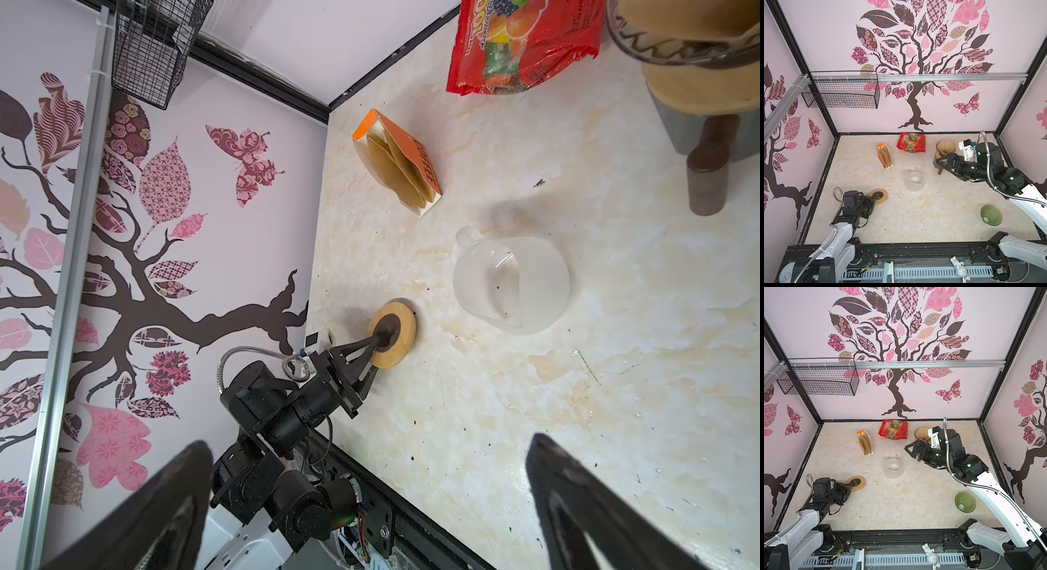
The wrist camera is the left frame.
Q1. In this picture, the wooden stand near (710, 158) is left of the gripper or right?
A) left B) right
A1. B

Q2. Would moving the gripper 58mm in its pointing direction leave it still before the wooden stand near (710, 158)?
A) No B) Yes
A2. B

